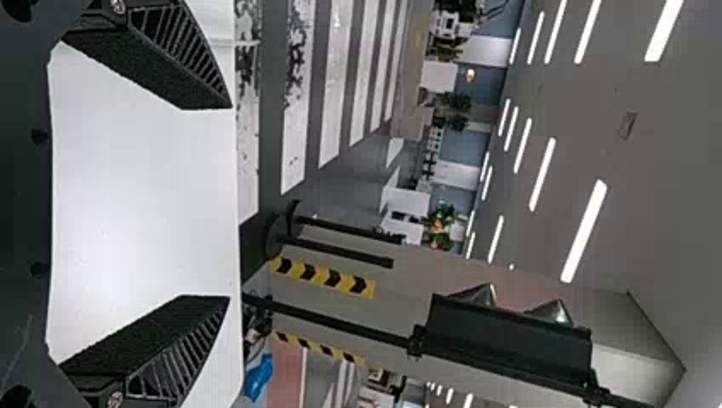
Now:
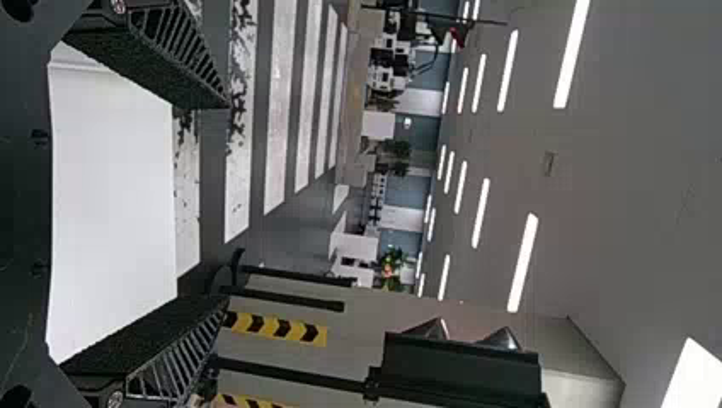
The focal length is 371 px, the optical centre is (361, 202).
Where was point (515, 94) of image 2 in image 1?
[597, 43]
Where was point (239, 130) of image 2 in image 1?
[297, 82]
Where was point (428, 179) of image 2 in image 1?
[487, 135]
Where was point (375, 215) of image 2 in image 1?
[429, 169]
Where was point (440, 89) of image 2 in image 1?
[509, 36]
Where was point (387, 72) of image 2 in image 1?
[452, 17]
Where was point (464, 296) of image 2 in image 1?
[515, 258]
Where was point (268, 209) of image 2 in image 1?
[323, 163]
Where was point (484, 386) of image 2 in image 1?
[529, 356]
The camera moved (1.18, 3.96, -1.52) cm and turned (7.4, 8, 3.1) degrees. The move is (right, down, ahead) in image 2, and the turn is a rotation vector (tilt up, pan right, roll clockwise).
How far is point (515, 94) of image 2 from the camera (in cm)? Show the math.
Same point in image 1: (597, 43)
Lens distortion: small
Corrected for the turn = (597, 43) rotated by (-7.4, -8, -3.1) degrees = (515, 96)
Parallax in y = 96 - 94 = 2 px, too small to triangulate
Depth ≈ 550.4 cm
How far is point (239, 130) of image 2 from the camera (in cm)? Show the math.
Same point in image 1: (297, 82)
Lens distortion: small
Corrected for the turn = (297, 82) rotated by (-7.4, -8, -3.1) degrees = (240, 135)
Parallax in y = 135 - 130 = 5 px, too small to triangulate
Depth ≈ 256.3 cm
